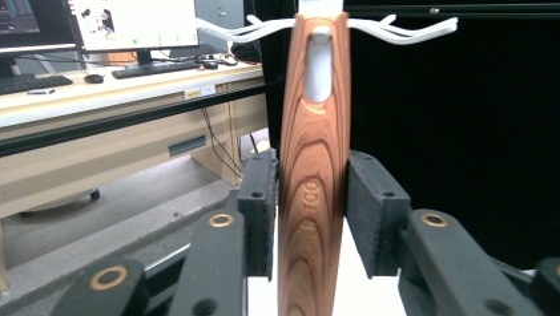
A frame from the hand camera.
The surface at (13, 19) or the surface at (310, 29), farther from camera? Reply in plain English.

Comparing how far the surface at (13, 19) and the surface at (310, 29) are from the camera, the farther is the surface at (13, 19).

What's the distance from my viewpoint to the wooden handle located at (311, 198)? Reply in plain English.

The z-distance from the camera to the wooden handle located at (311, 198) is 0.099 m.

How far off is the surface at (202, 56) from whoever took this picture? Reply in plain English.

The camera is separated from the surface at (202, 56) by 1.894 m.

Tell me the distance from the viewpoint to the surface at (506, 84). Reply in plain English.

The range from the camera to the surface at (506, 84) is 0.902 m.

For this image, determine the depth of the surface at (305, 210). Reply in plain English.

From the viewpoint of this photo, the surface at (305, 210) is 0.100 m away.

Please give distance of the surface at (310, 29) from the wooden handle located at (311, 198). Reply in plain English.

Straight-line distance, the surface at (310, 29) to the wooden handle located at (311, 198): 0.056 m.

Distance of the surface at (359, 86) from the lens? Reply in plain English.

The depth of the surface at (359, 86) is 1.278 m.

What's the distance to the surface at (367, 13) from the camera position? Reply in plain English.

The surface at (367, 13) has a depth from the camera of 1.125 m.

